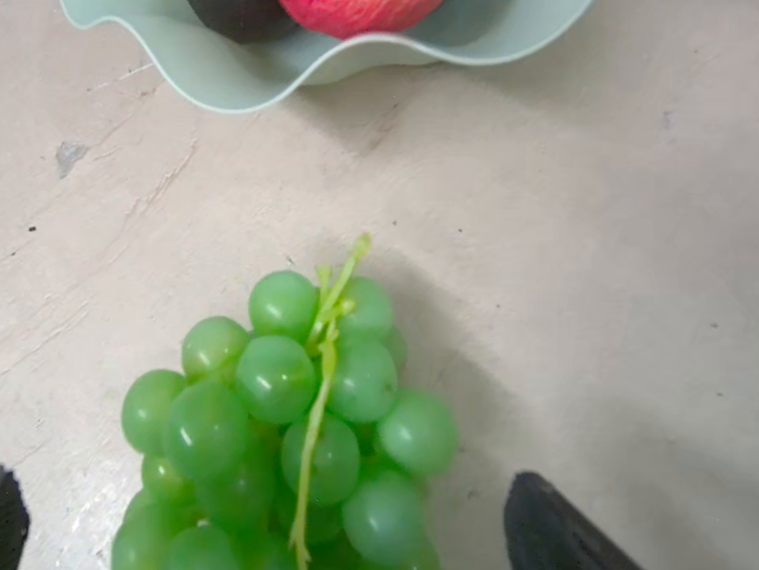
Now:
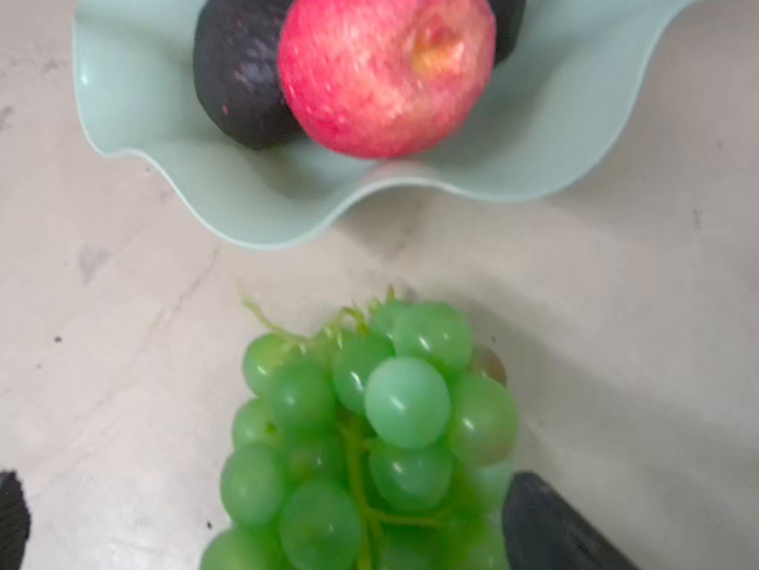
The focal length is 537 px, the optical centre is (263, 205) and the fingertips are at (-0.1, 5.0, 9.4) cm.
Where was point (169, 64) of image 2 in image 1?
out of view
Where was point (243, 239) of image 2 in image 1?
[216, 105]
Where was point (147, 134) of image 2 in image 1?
[126, 10]
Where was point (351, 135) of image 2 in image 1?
out of view
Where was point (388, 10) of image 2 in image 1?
out of view
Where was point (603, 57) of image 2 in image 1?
out of view
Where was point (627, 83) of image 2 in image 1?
out of view
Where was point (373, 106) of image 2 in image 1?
out of view
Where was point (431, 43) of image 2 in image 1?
out of view
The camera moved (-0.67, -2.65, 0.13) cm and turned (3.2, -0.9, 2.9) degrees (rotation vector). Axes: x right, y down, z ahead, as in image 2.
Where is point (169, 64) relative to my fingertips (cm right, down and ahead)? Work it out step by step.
Same point in image 1: out of view, so can't triangulate
Estimated depth ≈ 22.6 cm
Right of the camera ≈ -4.0 cm
Down from the camera ≈ -5.5 cm
From the fingertips = (right, down, depth) - fingertips = (-4.0, -5.5, 22.6) - (-0.1, 5.0, 9.4) = (-3.9, -10.5, 13.2) cm
Between the fingers? no
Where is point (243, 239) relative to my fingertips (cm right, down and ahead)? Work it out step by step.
Same point in image 1: (216, 105)
Lens distortion: small, but non-square pixels can throw off triangulation
Estimated depth ≈ 15.2 cm
Right of the camera = (x - centre x) * depth / focal length = (243 - 263) * 15.2 / 537 = -0.6 cm
Down from the camera = (y - centre y) * depth / focal length = (239 - 205) * 15.2 / 537 = 1.0 cm
From the fingertips = (right, down, depth) - fingertips = (-0.6, 1.0, 15.2) - (-0.1, 5.0, 9.4) = (-0.5, -4.0, 5.8) cm
Between the fingers? no
